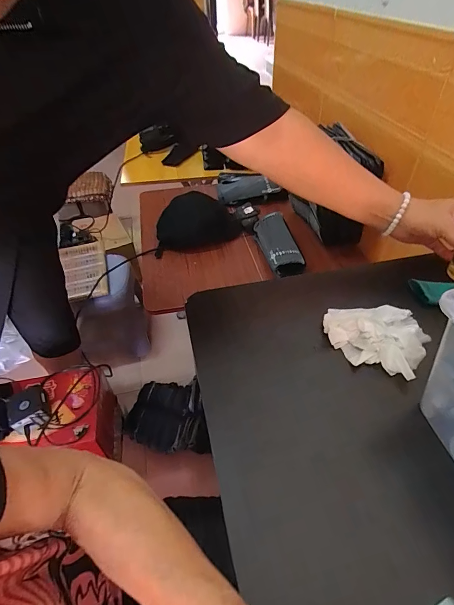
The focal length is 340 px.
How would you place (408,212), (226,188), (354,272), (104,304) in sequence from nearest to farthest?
(408,212), (354,272), (226,188), (104,304)

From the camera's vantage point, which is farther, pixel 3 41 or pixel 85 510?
pixel 3 41

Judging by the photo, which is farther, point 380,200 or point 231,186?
point 231,186

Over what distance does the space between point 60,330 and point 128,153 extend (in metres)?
0.989

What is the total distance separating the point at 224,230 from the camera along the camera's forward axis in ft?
3.207

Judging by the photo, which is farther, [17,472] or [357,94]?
[357,94]

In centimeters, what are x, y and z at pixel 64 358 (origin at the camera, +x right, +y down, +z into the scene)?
(-53.4, 18.4, 113.4)

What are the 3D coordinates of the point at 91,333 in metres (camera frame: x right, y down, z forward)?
(-0.545, 0.124, 1.386)

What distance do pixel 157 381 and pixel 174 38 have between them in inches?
43.72

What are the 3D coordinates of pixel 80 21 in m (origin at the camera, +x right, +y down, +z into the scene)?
(-0.147, -0.282, 0.347)

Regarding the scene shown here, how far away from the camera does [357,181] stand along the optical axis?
46.8 centimetres

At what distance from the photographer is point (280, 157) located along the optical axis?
19.32 inches

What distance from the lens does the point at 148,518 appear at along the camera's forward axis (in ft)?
0.873

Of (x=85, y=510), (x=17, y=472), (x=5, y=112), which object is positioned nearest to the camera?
(x=17, y=472)

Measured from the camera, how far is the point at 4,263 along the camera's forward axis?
0.769m

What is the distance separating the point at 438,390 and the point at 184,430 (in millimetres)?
899

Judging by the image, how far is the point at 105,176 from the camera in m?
1.915

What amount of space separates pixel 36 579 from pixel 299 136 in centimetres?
55.4

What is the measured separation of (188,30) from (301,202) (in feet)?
2.465

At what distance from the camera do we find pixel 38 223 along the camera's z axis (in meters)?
0.717

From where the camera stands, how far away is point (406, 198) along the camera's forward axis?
0.481 meters

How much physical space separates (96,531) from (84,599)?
121 millimetres

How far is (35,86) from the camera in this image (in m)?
0.383
